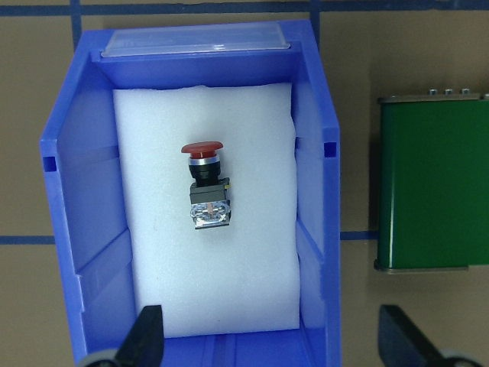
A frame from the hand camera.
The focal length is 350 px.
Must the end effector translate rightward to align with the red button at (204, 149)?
Nope.
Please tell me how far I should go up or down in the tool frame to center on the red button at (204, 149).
71 mm up.
